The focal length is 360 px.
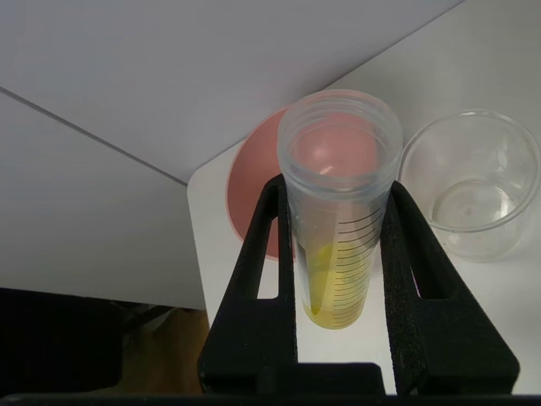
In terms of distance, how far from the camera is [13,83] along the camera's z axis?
321 millimetres

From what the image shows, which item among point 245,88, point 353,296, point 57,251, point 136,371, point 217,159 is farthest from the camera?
point 136,371

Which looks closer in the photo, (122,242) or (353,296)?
(353,296)

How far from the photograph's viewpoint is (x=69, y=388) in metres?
0.87

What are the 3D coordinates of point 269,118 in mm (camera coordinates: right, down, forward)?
(0, -81, 349)

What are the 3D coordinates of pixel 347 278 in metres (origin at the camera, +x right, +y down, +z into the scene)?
(0.028, 0.028, 0.131)

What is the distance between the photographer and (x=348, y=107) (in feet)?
0.37

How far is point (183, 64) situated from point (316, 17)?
5.30 inches

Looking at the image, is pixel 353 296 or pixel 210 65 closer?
pixel 353 296

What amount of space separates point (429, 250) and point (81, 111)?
1.202 ft

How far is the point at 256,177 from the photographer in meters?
0.37

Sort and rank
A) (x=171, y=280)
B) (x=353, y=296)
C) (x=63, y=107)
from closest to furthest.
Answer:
(x=353, y=296), (x=63, y=107), (x=171, y=280)

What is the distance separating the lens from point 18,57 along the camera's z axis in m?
0.30

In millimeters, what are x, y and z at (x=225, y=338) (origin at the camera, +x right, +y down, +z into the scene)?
(-8, 26, 72)

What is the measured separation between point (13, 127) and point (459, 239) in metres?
0.41

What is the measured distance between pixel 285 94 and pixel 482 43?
0.21 meters

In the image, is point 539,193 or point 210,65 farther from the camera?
point 210,65

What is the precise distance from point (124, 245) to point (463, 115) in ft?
1.77

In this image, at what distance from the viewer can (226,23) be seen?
0.33m

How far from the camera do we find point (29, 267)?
577 mm

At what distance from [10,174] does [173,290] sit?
0.51 meters

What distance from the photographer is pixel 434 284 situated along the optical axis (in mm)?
82

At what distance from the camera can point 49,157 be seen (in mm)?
399
